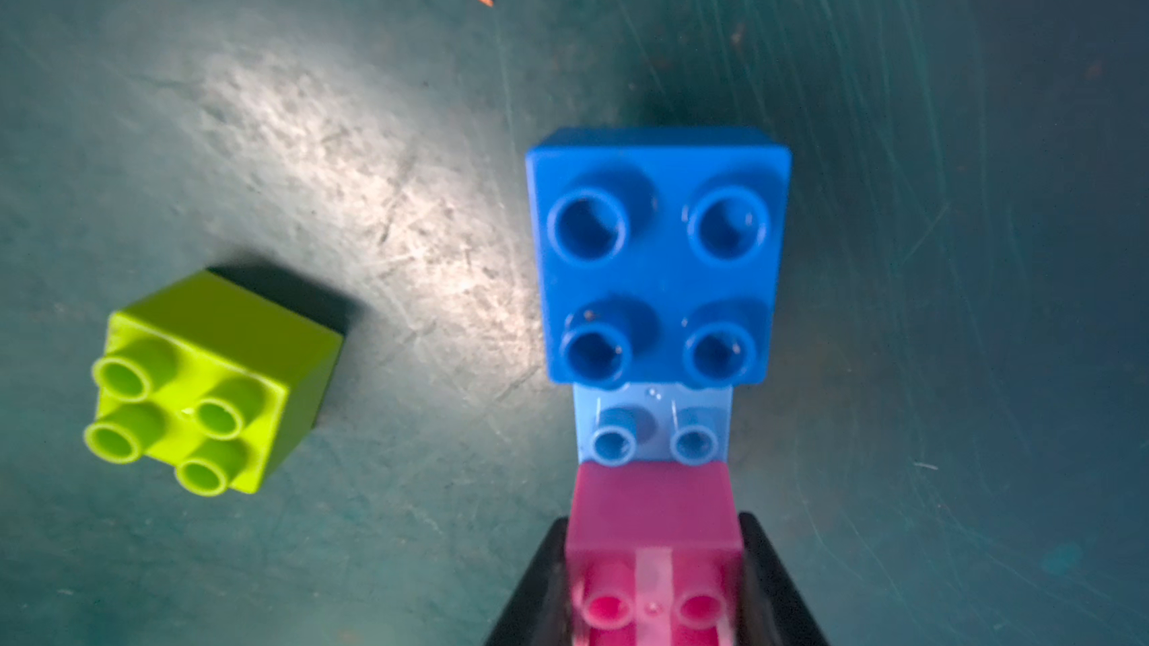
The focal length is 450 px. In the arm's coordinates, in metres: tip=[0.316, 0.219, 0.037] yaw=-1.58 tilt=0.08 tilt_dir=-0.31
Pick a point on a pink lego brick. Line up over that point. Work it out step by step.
Pink lego brick: pixel (655, 540)
Going straight down, the gripper lands at: (664, 568)
Error right in the picture ≈ -0.002 m
Error up in the picture ≈ 0.021 m
Picture right, in the arm's axes = (cos(yaw), sin(yaw)) = (cos(-1.58), sin(-1.58)) = (-0.009, -1.000)
Picture up, in the arm's axes = (-sin(yaw), cos(yaw)) = (1.000, -0.009)
Move = error right × picture right + error up × picture up = -0.002 × (-0.009, -1.000) + 0.021 × (1.000, -0.009) = (0.021, 0.002) m
Goal = tip + move = (0.316, 0.219) + (0.021, 0.002) = (0.337, 0.221) m
Length of the move = √(0.021² + 0.002²) = 0.021 m
Lined up before moving (within 0.02 m)? 0.021 ≥ 0.02, so no
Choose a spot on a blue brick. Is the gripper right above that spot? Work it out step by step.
Blue brick: pixel (659, 208)
Going straight down, the gripper lands at: (664, 568)
Error right in the picture ≈ -0.003 m
Error up in the picture ≈ 0.072 m
Picture right, in the arm's axes = (cos(yaw), sin(yaw)) = (cos(-1.58), sin(-1.58)) = (-0.009, -1.000)
Picture up, in the arm's axes = (-sin(yaw), cos(yaw)) = (1.000, -0.009)
Move = error right × picture right + error up × picture up = -0.003 × (-0.009, -1.000) + 0.072 × (1.000, -0.009) = (0.072, 0.002) m
Goal = tip + move = (0.316, 0.219) + (0.072, 0.002) = (0.388, 0.221) m
Length of the move = √(0.072² + 0.002²) = 0.072 m
Lined up (within 0.02 m)? 0.072 ≥ 0.02, so no
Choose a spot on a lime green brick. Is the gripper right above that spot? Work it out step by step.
Lime green brick: pixel (211, 371)
Going straight down, the gripper lands at: (664, 568)
Error right in the picture ≈ -0.087 m
Error up in the picture ≈ 0.038 m
Picture right, in the arm's axes = (cos(yaw), sin(yaw)) = (cos(-1.58), sin(-1.58)) = (-0.009, -1.000)
Picture up, in the arm's axes = (-sin(yaw), cos(yaw)) = (1.000, -0.009)
Move = error right × picture right + error up × picture up = -0.087 × (-0.009, -1.000) + 0.038 × (1.000, -0.009) = (0.039, 0.087) m
Goal = tip + move = (0.316, 0.219) + (0.039, 0.087) = (0.355, 0.306) m
Length of the move = √(0.039² + 0.087²) = 0.095 m
Lined up (within 0.02 m)? 0.095 ≥ 0.02, so no
